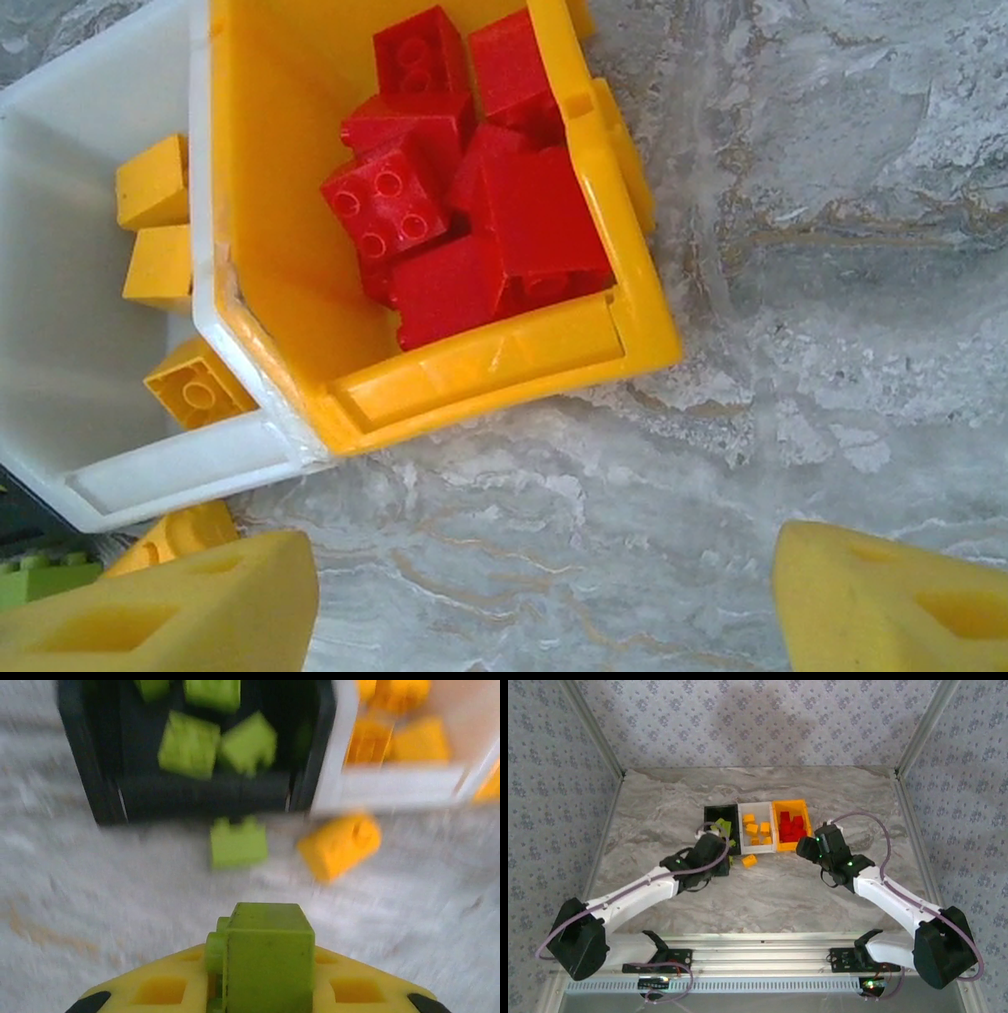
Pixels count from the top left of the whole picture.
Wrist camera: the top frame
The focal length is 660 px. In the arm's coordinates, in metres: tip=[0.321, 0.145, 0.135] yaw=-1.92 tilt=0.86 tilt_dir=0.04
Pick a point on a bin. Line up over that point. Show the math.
Bin: pixel (73, 295)
Where the gripper would land: (701, 544)
Offset right in the picture ≈ -0.236 m
Offset up in the picture ≈ 0.101 m
Picture right, in the arm's axes = (cos(yaw), sin(yaw)) = (cos(-1.92), sin(-1.92)) = (-0.342, -0.940)
Picture up, in the arm's axes = (-sin(yaw), cos(yaw)) = (0.940, -0.342)
Move = offset right × picture right + offset up × picture up = -0.236 × (-0.342, -0.940) + 0.101 × (0.940, -0.342) = (0.176, 0.187) m
New position = tip + move = (0.321, 0.145) + (0.176, 0.187) = (0.497, 0.332) m
Distance to move = √(0.176² + 0.187²) = 0.257 m
Lined up already (within 0.02 m)? 0.257 ≥ 0.02, so no
